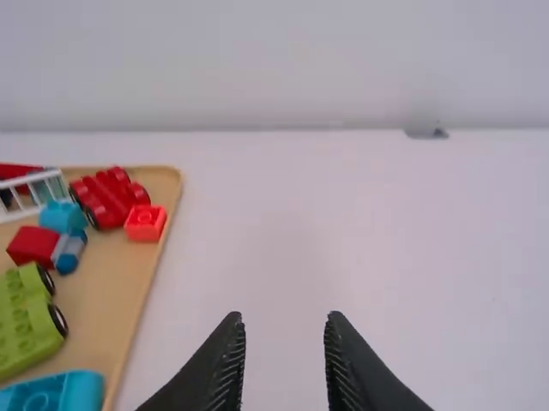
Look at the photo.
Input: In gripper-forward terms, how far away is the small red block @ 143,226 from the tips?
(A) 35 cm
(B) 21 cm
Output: (B)
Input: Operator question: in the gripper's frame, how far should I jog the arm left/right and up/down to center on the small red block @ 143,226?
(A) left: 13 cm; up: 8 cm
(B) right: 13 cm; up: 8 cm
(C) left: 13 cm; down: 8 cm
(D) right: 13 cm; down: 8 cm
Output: (C)
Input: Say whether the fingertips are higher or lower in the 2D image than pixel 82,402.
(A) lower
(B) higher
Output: (B)
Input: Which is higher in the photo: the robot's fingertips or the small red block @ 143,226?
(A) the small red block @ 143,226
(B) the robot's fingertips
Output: (A)
